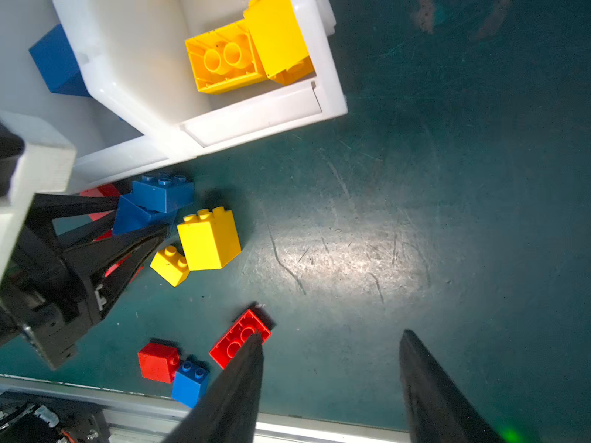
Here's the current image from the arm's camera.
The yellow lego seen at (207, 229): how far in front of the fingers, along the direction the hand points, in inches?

4.3 in from the fingertips.

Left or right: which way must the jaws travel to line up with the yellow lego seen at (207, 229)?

Left!

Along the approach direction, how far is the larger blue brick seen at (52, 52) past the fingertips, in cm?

About 15.4 cm along the axis.

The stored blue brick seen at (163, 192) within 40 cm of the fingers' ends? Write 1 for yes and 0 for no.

1

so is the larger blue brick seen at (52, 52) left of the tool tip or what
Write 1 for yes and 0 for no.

1

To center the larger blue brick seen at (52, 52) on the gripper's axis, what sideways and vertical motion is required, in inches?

It's 7.9 in left and 4.0 in up.

